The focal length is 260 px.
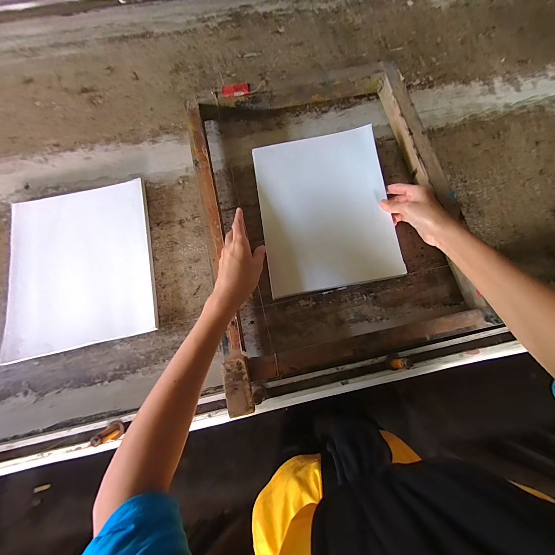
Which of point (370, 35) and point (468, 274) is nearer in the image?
point (468, 274)

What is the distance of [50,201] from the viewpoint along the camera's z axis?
459 millimetres

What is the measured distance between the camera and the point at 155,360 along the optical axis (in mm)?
401

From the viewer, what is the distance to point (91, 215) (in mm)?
451

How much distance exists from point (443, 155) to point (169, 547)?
66.4 centimetres

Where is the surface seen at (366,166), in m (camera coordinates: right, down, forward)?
(0.149, -0.187, 0.444)

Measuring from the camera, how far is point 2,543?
1016 millimetres

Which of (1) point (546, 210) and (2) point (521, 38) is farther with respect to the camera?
(2) point (521, 38)

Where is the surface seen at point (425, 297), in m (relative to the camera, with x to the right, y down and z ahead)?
(0.239, 0.033, 0.425)

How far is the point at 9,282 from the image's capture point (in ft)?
1.396

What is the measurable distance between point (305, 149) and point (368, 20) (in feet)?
1.363

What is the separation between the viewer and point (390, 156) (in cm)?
50.4

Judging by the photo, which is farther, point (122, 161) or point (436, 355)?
point (122, 161)

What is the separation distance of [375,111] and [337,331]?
44.1 cm

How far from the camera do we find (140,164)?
0.494 meters

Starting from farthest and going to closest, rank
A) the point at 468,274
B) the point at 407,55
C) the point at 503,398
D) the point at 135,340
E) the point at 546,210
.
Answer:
the point at 503,398 > the point at 407,55 > the point at 546,210 > the point at 135,340 > the point at 468,274

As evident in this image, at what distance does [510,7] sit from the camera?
611 millimetres

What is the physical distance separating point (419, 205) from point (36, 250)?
607 millimetres

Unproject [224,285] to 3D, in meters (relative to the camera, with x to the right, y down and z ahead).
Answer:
(-0.063, 0.009, 0.316)

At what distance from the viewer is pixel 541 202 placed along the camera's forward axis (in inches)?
18.59

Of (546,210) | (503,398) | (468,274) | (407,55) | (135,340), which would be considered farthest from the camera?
(503,398)

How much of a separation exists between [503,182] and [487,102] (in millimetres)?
188

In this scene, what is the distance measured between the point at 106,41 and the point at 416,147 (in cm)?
68.9
